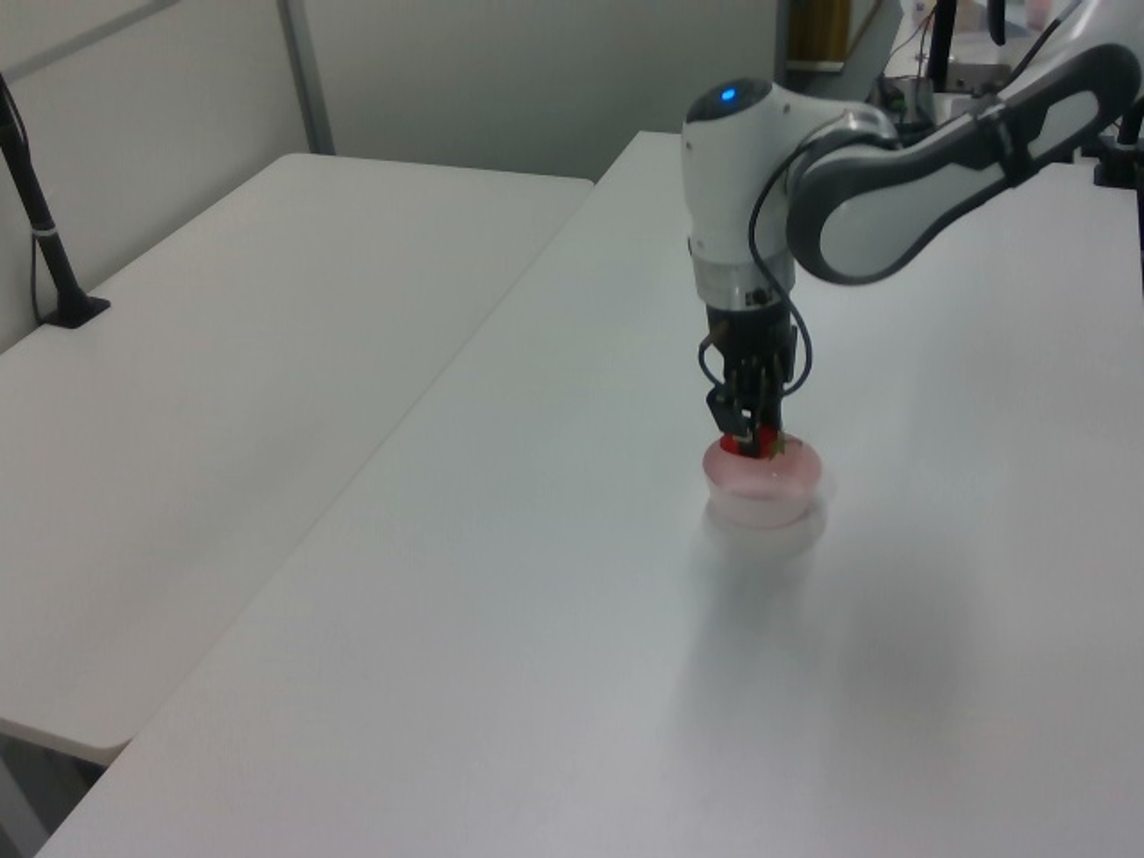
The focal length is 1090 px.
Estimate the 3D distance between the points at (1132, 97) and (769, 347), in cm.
33.8
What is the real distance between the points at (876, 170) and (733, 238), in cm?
14.8
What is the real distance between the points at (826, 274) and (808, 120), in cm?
12.8
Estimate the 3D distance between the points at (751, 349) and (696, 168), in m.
0.177
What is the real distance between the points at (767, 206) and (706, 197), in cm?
4.9
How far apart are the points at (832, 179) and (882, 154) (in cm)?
4.4
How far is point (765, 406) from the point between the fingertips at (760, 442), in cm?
3.6
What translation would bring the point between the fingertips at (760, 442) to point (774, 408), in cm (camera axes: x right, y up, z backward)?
1.2, 3.3, 1.0
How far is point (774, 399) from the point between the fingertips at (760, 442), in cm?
4.6
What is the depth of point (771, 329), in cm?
95.4
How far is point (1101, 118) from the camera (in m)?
0.755
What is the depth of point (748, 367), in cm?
98.5
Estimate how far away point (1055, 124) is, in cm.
75.3
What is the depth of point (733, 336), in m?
0.960
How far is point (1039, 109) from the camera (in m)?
0.748
